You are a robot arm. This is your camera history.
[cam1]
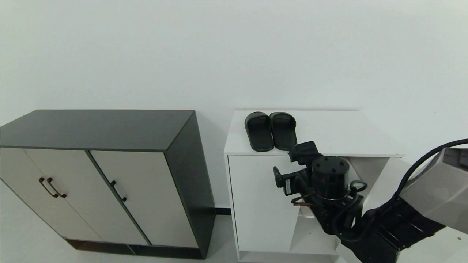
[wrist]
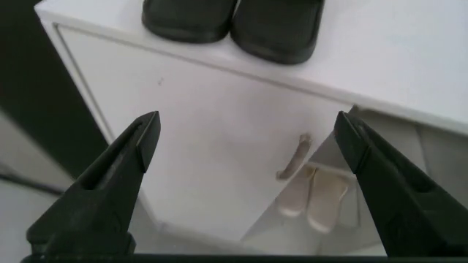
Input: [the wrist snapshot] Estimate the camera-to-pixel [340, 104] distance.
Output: about 0.229 meters
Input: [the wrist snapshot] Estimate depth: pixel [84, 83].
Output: about 0.289 meters
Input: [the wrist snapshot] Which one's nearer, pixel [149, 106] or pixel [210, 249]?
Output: pixel [149, 106]
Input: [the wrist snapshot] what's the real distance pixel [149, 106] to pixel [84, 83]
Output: about 0.085 meters
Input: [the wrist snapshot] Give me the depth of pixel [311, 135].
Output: about 0.275 meters
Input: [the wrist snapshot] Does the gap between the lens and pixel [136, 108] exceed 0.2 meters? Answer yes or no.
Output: yes
